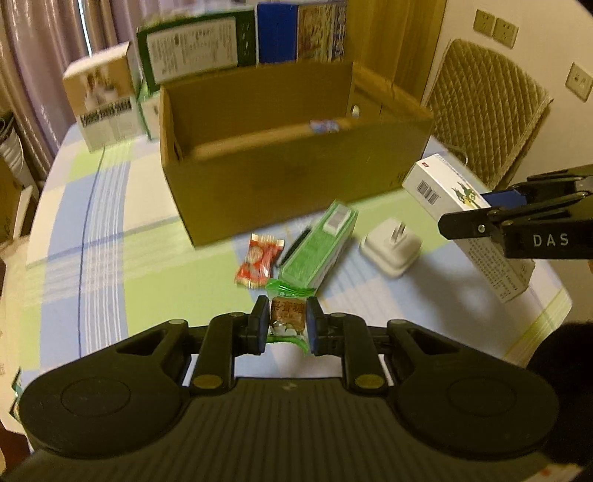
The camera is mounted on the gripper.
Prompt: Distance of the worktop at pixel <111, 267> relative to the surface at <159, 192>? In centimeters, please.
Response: That's roughly 13.9 cm.

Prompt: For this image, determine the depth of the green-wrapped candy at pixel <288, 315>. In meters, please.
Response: Maybe 0.144 m.

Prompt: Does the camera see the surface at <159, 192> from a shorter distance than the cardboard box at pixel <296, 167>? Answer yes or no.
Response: No

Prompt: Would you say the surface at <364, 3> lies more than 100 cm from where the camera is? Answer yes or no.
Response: No

